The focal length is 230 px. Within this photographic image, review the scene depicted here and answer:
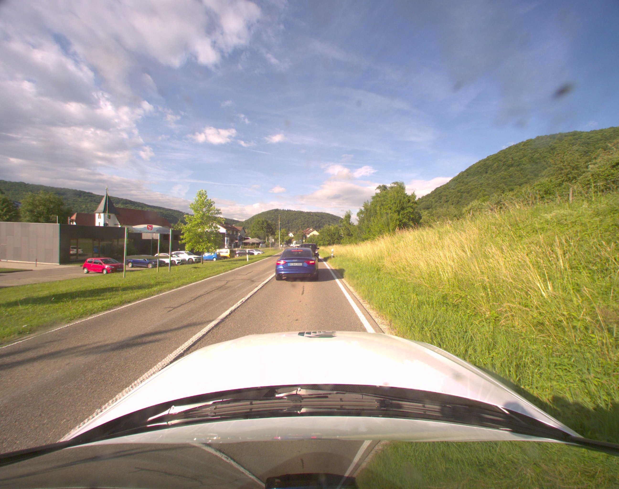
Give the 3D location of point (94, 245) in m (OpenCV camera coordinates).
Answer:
(-30.97, 0.29, 32.68)

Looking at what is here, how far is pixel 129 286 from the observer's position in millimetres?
10310

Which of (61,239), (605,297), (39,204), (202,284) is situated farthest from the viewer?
(39,204)

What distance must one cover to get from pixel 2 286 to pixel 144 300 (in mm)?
19334

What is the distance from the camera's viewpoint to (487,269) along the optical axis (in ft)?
19.0

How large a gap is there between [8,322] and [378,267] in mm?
12511

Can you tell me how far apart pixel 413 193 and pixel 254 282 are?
30.3m

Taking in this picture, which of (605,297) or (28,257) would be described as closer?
(605,297)

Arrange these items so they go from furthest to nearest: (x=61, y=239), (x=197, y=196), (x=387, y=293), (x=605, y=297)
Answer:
1. (x=61, y=239)
2. (x=197, y=196)
3. (x=387, y=293)
4. (x=605, y=297)

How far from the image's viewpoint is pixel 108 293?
897cm

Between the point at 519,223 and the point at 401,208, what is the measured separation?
2324 centimetres

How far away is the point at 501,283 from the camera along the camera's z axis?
15.3 ft

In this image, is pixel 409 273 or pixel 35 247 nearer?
pixel 409 273

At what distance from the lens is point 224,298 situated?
6639 millimetres

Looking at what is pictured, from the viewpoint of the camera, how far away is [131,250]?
3518 cm

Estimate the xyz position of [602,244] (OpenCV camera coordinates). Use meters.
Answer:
(6.05, 0.02, 4.85)

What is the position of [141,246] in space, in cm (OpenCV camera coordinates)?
(-2913, 49, 3927)

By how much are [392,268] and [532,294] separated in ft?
19.2

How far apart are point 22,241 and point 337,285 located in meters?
43.3

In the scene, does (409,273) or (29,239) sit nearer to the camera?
(409,273)

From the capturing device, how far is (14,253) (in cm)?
2972

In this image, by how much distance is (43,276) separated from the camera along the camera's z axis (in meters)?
20.3

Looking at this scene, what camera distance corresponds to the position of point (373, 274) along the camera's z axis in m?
9.66
